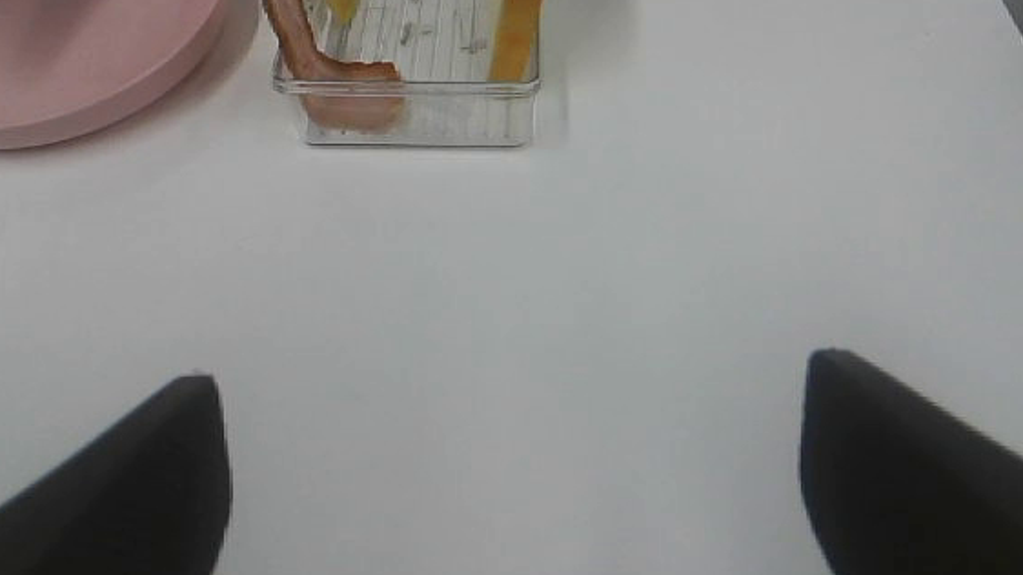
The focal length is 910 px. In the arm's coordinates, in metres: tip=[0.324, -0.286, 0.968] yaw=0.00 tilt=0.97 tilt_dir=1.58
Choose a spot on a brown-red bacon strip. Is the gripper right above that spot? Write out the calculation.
Brown-red bacon strip: pixel (310, 50)
Spot straight below the gripper: below the picture
Error right in the picture ≈ -0.091 m
Error up in the picture ≈ 0.277 m
Picture right, in the arm's axes = (cos(yaw), sin(yaw)) = (cos(0.00), sin(0.00)) = (1.000, 0.000)
Picture up, in the arm's axes = (-sin(yaw), cos(yaw)) = (0.000, 1.000)
Move = error right × picture right + error up × picture up = -0.091 × (1.000, 0.000) + 0.277 × (0.000, 1.000) = (-0.091, 0.277) m
Target = tip + move = (0.324, -0.286) + (-0.091, 0.277) = (0.233, -0.009) m
Length of the move = √((-0.091)² + 0.277²) = 0.292 m
Lined up (within 0.02 m)? 0.292 ≥ 0.02, so no
